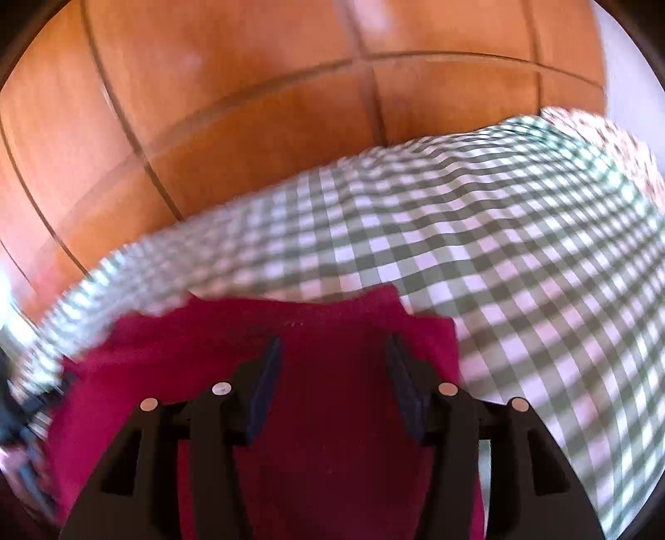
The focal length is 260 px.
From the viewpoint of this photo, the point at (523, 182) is 20 centimetres away.
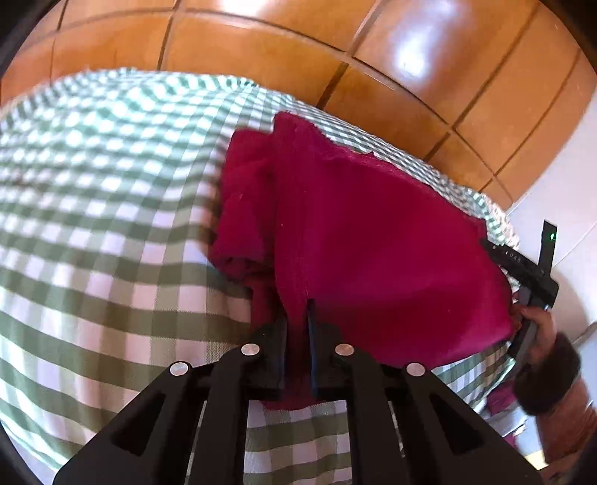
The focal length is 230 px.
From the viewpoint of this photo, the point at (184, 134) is 20 centimetres away.
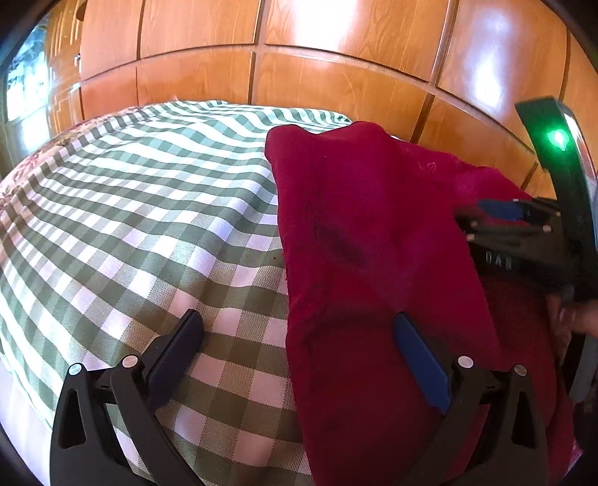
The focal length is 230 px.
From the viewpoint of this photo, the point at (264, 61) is 40 centimetres away.
